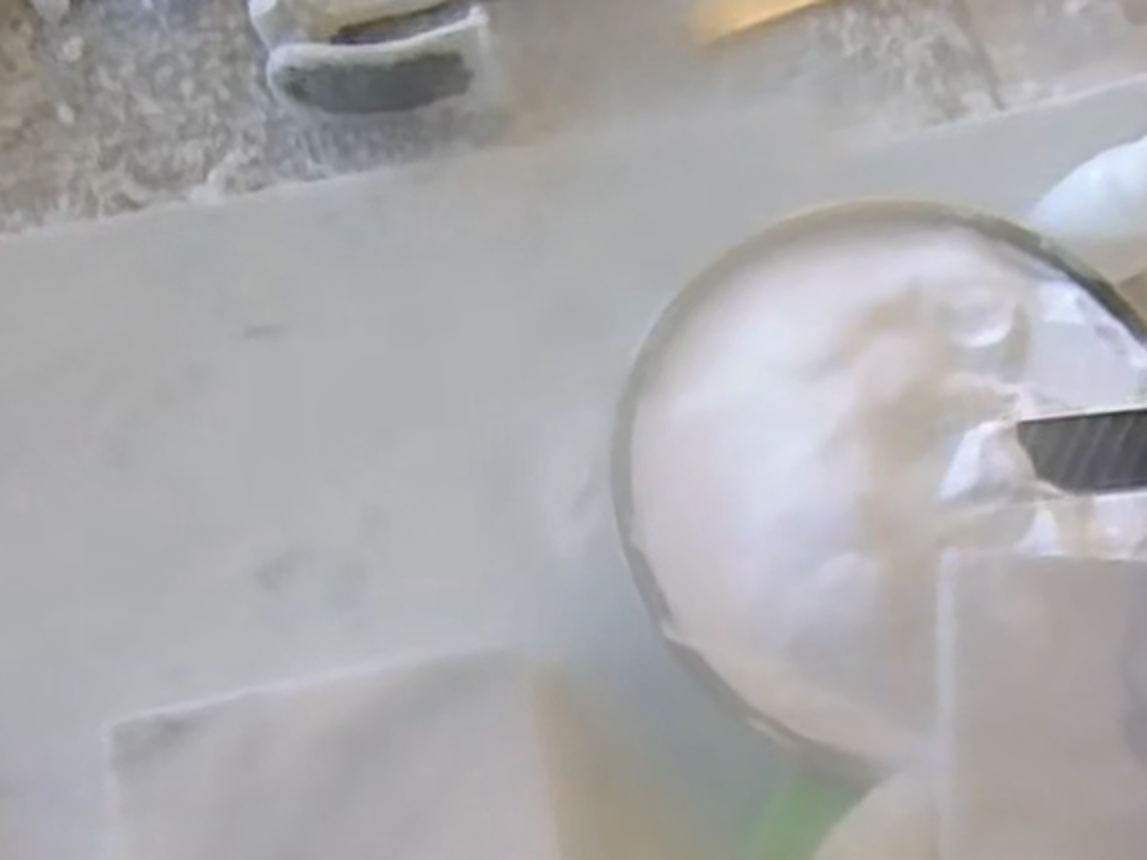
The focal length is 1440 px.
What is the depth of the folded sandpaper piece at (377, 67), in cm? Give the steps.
Edge pixels: (272, 86), (488, 43)
Real size ≈ 6.8 cm
Apparent size = √((488 − 272)² + (86 − 43)²) = 220 px
Distance from the camera = focal length × real size ÷ apparent size = 1440 × 6.8 ÷ 220 = 44.5 cm
